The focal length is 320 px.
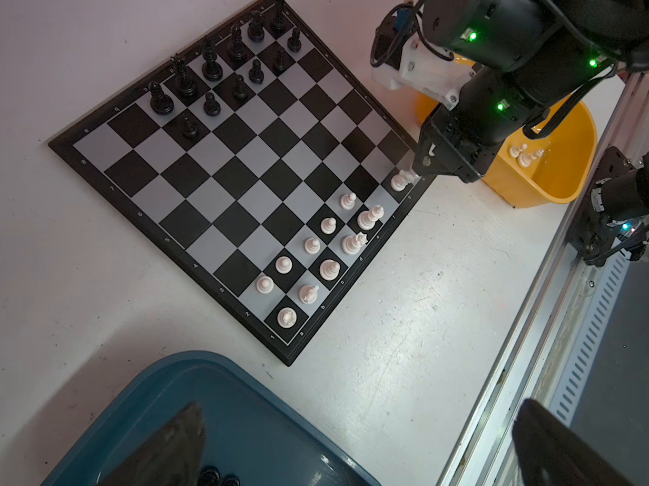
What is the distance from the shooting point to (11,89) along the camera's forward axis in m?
0.324

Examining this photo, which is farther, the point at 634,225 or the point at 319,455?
the point at 634,225

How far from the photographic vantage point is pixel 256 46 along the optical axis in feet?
1.201

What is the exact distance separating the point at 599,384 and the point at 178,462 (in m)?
0.536

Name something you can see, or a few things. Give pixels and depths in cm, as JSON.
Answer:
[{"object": "board", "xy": [239, 178], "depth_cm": 33.5}]

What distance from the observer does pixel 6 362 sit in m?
0.287

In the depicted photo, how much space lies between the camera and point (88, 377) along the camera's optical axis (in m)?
0.295

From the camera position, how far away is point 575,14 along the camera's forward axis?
16.1 centimetres

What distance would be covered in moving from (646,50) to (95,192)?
0.424 meters

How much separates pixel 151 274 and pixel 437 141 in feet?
0.936

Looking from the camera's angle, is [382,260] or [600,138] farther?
[600,138]

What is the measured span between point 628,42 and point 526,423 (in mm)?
206

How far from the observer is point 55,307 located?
30.0 centimetres

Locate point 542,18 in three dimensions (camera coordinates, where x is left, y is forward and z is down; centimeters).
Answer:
(-12.6, 17.1, -12.1)

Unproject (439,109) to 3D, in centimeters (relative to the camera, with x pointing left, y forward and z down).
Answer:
(-10.1, 26.7, -10.9)

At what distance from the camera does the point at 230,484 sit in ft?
0.961

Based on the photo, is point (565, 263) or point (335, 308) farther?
point (565, 263)

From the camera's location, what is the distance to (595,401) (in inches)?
15.57
